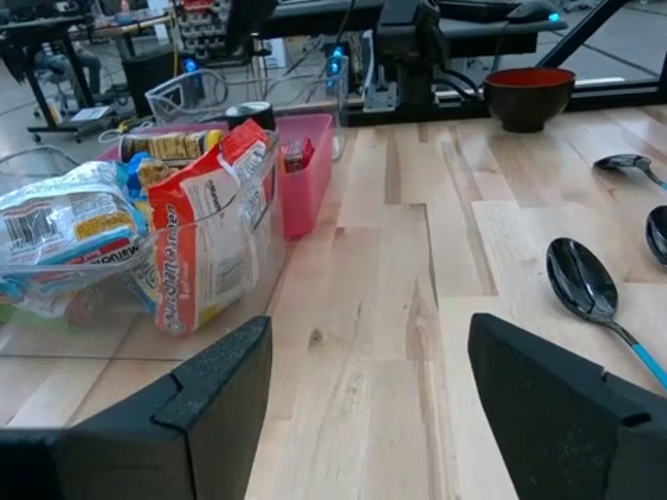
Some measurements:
Range to the point at (x=425, y=34)?
A: 62.1 cm
B: 98.2 cm
=> A: 62.1 cm
is the point at (x=523, y=390) nearer to camera compared to the point at (x=509, y=234)
A: No
B: Yes
=> B: Yes
Depth of the point at (x=127, y=170) from the viewer?
A: 38.6 cm
B: 93.2 cm
C: 60.0 cm
=> A: 38.6 cm
Please determine how far apart the point at (x=120, y=200) and the point at (x=127, y=170) are.
A: 7.4 cm
B: 12.1 cm
=> A: 7.4 cm
